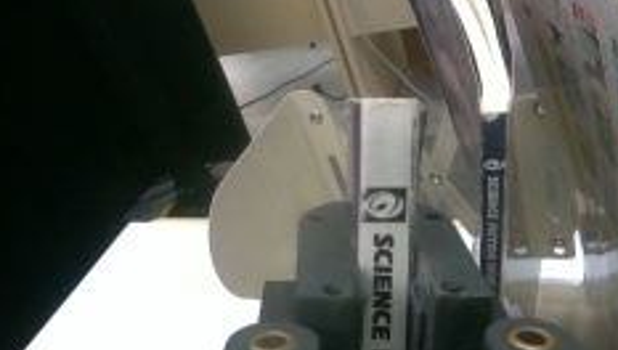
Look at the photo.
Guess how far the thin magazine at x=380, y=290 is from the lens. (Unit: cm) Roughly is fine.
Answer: ~9 cm.
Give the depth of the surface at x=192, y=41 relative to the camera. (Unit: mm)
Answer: ~1531 mm.
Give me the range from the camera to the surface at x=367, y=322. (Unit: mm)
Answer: ~86 mm.
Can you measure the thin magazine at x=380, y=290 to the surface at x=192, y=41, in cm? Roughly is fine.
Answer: ~152 cm.
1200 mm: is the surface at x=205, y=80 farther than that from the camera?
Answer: Yes.
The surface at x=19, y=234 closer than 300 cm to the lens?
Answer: Yes.
